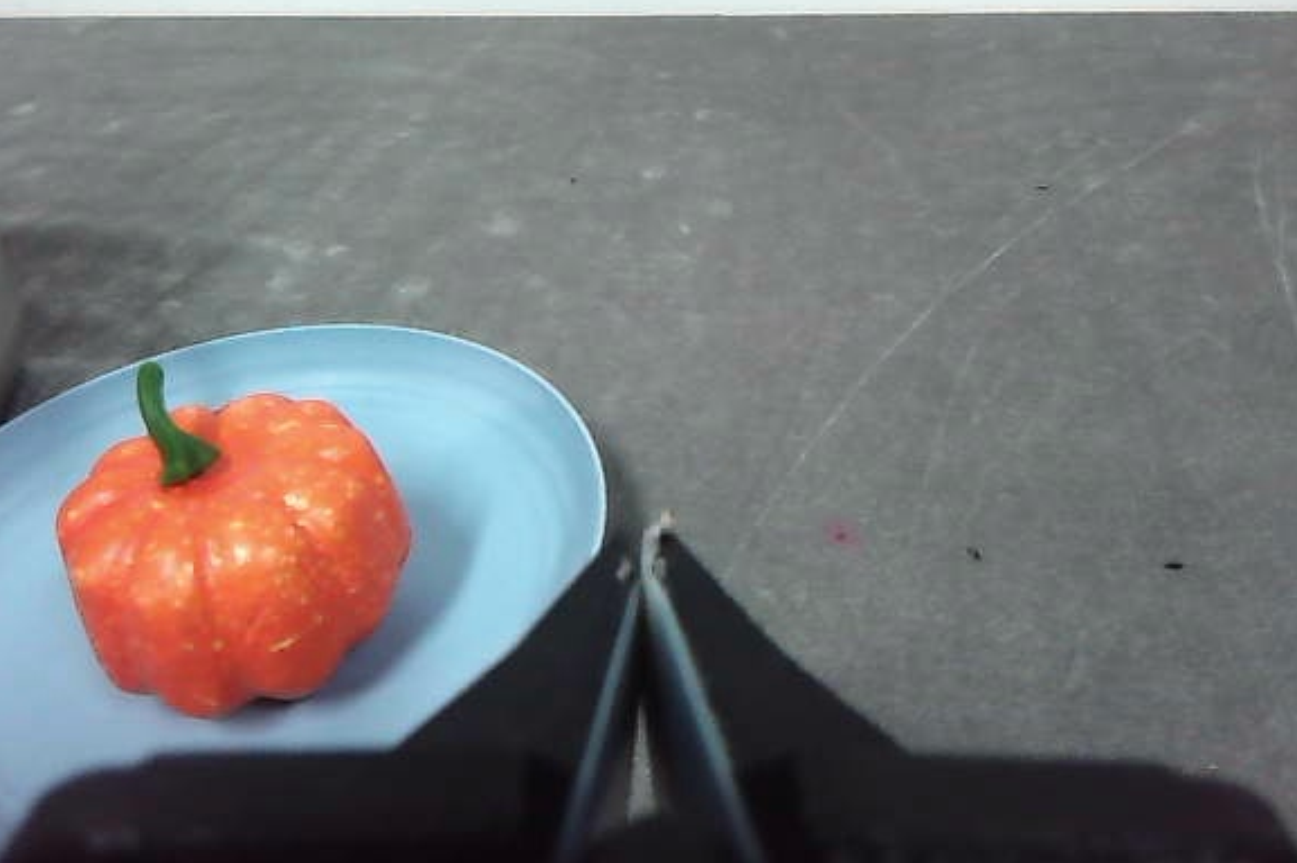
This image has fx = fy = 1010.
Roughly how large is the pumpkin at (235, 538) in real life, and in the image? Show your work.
Real span ≈ 7.5 cm
Edges: (198, 407), (280, 697)
Span in the image = √((280 − 198)² + (697 − 407)²) = 301 px
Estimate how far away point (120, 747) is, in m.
0.248
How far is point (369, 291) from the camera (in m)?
0.427
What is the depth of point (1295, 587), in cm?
27.2
